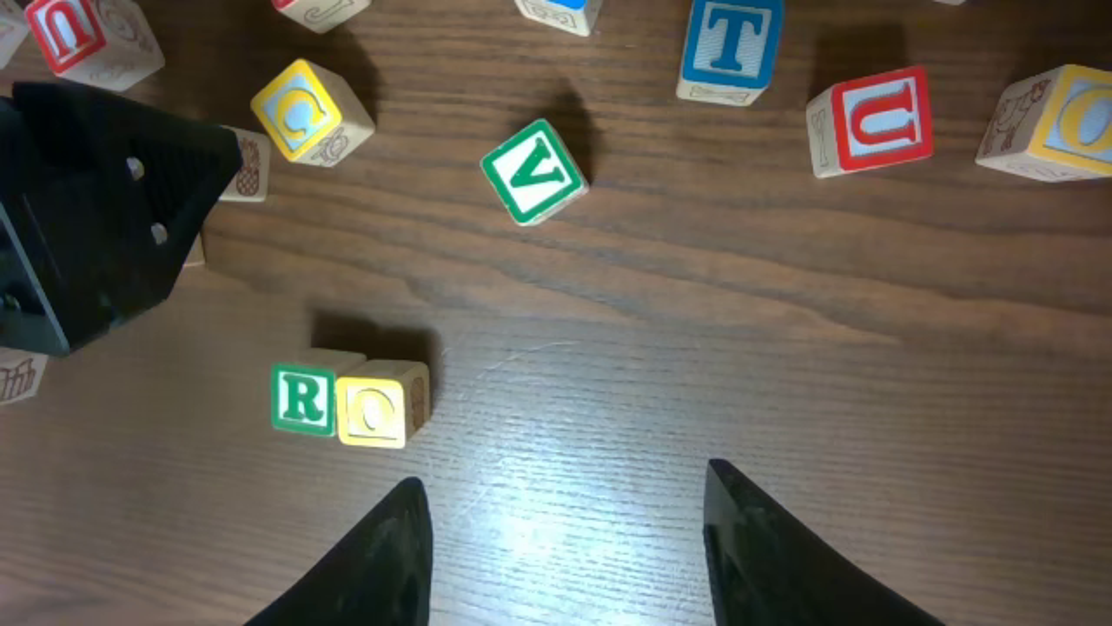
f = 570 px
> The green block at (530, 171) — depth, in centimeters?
About 21.1 centimeters.
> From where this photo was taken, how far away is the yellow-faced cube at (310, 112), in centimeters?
Around 22.1 centimeters.
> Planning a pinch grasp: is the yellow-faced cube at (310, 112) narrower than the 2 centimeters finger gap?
No.
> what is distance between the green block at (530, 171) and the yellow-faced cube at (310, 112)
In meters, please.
It comes to 0.091 meters.
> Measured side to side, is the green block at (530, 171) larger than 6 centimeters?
No.
